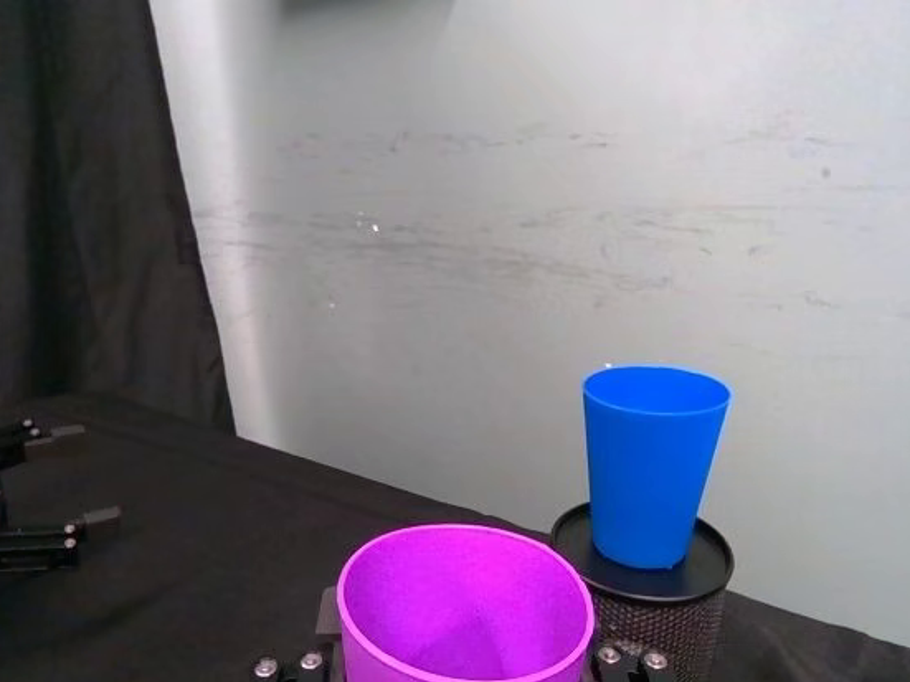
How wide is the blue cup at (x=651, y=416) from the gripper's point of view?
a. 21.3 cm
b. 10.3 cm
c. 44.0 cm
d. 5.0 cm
d
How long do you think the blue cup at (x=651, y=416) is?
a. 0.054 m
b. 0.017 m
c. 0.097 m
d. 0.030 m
c
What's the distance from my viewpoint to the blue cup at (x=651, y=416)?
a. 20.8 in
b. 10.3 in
b
